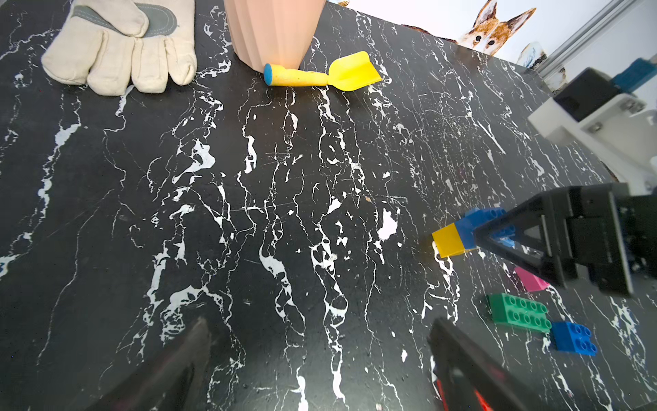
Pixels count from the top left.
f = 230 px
(1) how long is the long green brick at (516, 311)
In centimeters, please. Reply in plain English.
Solution: I'd put the long green brick at (516, 311) at 6.9 cm.
(2) Tell me the width of the long green brick at (516, 311) in the real world. In centimeters, please. Reply in plain English.
Solution: Just about 3.3 cm.
(3) Next: the yellow brick at (446, 237) or the yellow toy shovel, which is closer to the camera? Reply in plain English.
Solution: It looks like the yellow brick is nearer.
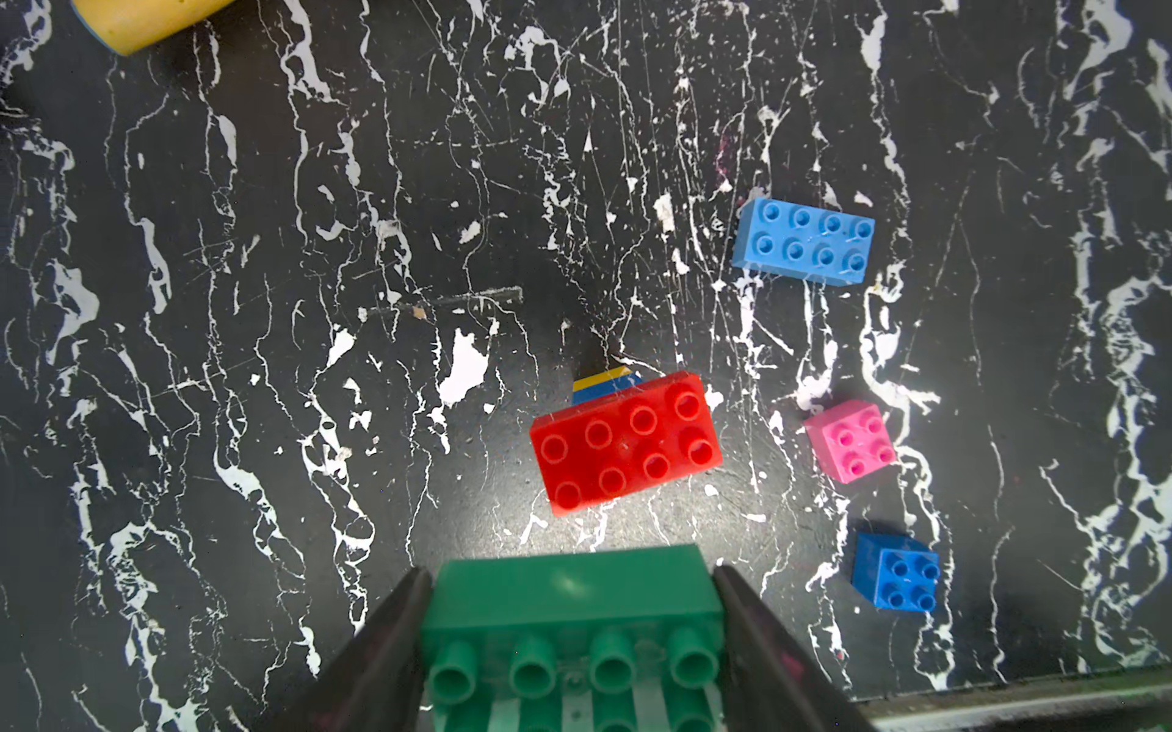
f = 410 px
(4) how long is the light blue brick at (803, 242)
In centimeters, please. Reply in plain English.
Solution: I'd put the light blue brick at (803, 242) at 6.8 cm.
(5) Next: the pink brick at (848, 430) or the green brick at (539, 629), which is closer to the camera? Reply in plain English.
Solution: It looks like the green brick is nearer.
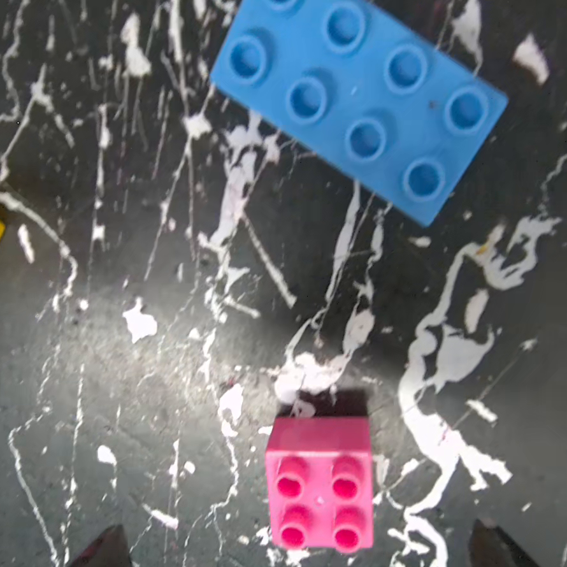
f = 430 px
(6) Next: the pink brick at (319, 450) or the light blue brick at (319, 60), which is closer to the camera? Reply in plain English.
Solution: It looks like the light blue brick is nearer.
